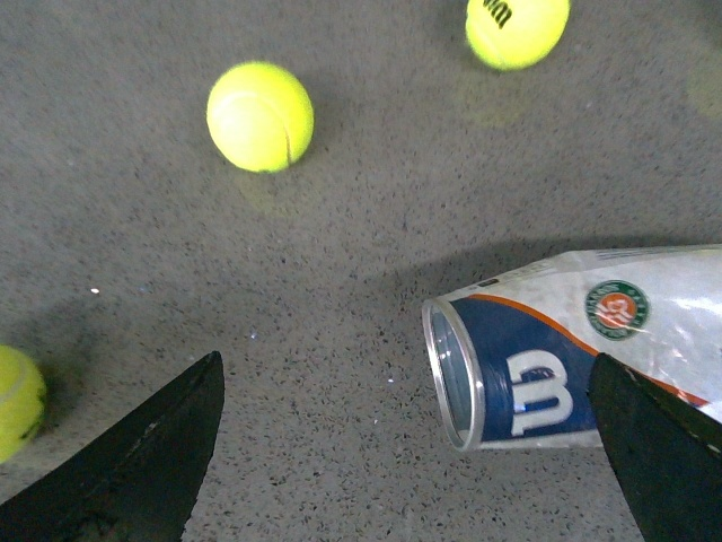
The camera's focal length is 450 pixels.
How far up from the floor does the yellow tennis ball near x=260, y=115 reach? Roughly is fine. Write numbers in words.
fifty-eight millimetres
